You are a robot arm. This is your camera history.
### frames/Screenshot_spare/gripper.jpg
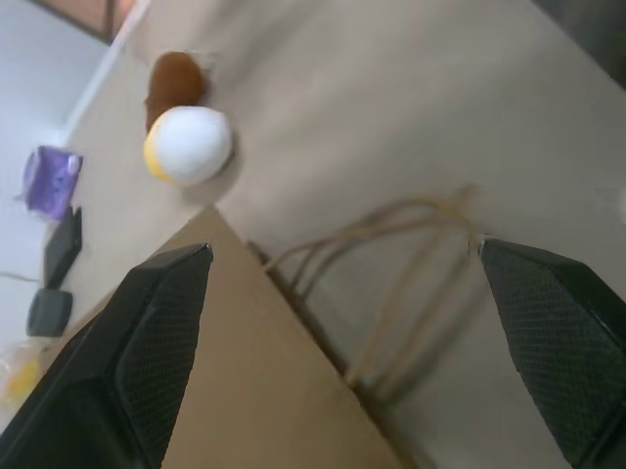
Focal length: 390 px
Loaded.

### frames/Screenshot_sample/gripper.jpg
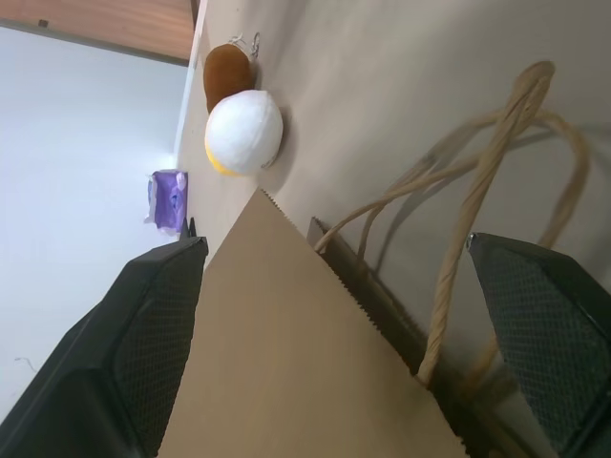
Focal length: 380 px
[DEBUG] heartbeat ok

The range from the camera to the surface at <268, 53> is 34.1 centimeters.
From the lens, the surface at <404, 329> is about 16.1 centimeters away.
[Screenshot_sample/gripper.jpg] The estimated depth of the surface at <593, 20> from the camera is 10.2 centimeters.
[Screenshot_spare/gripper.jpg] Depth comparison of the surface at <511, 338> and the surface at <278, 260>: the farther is the surface at <278, 260>.
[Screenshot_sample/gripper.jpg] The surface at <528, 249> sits 8.1 centimeters from the camera.
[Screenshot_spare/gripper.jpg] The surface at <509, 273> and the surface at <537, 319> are 1.4 centimeters apart.
